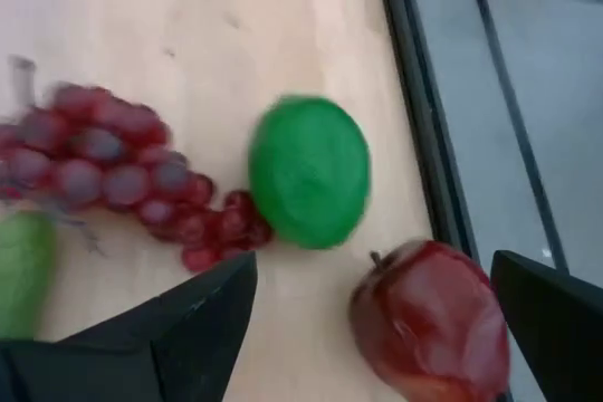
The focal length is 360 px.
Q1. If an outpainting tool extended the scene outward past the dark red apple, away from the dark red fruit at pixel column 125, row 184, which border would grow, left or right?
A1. right

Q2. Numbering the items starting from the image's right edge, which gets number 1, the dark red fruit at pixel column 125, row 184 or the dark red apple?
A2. the dark red apple

